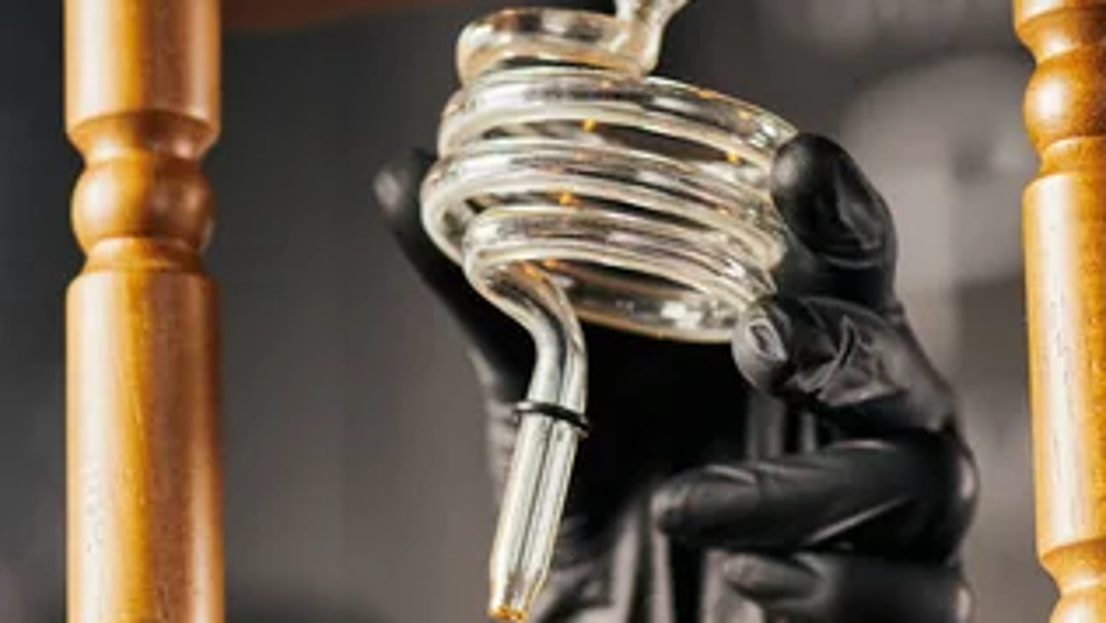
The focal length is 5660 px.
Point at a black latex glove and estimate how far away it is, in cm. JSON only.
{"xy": [726, 523], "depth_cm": 131.3}
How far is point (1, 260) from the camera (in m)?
1.853
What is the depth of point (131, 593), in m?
1.285
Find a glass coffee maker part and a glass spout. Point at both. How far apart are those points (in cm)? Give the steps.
Glass coffee maker part: at (600, 194), depth ≈ 128.1 cm
Glass spout: at (537, 435), depth ≈ 129.3 cm
Gap across the image ≈ 5.7 cm
Depth gap = 129.3 - 128.1 = 1.2 cm
Total distance = sqrt(gap across the image^2 + depth gap^2) = sqrt(5.7^2 + 1.2^2) = 5.8 cm
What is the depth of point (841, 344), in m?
1.305
